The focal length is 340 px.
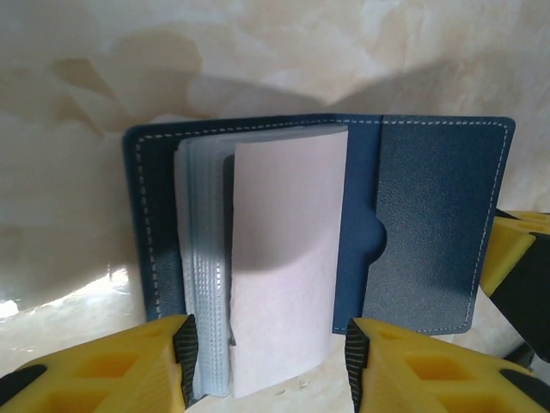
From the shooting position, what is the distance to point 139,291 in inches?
4.56

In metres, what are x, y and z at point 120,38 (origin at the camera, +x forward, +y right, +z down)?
(0.091, -0.040, -0.046)

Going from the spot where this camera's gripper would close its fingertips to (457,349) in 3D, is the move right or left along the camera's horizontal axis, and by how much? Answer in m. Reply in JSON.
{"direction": "right", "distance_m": 0.039}

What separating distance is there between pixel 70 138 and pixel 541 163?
0.324 m

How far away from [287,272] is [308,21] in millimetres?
88

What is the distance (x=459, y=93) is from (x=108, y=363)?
0.652 feet

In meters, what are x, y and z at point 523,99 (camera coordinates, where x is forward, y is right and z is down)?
(0.220, 0.168, -0.072)

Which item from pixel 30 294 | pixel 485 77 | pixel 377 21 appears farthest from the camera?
pixel 485 77

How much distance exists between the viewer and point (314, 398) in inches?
7.58

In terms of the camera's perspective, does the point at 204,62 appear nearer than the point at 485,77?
Yes

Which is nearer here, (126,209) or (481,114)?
(126,209)

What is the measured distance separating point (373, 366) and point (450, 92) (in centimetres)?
15.8

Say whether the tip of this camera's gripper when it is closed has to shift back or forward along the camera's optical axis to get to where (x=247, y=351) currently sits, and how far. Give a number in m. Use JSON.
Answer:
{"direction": "forward", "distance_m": 0.021}

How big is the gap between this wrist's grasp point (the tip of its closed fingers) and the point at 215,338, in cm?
2.7

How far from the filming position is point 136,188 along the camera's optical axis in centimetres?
10.2

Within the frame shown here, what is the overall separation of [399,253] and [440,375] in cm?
7.7

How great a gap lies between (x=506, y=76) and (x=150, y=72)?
209mm

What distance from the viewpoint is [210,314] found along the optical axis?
0.109 meters

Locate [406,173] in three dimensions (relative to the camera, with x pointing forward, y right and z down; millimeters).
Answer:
(135, 55, -14)

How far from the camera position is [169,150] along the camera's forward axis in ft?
0.329

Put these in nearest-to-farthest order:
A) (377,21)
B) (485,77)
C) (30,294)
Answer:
(30,294) → (377,21) → (485,77)

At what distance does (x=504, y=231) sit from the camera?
153 mm

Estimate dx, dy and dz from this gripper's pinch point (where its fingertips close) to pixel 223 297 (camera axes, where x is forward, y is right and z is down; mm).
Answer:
(13, -15, -7)

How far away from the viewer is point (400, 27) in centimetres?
14.3

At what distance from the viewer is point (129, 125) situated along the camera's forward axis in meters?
0.098

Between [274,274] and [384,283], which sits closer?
[274,274]

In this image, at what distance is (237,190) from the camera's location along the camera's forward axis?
9.4 centimetres
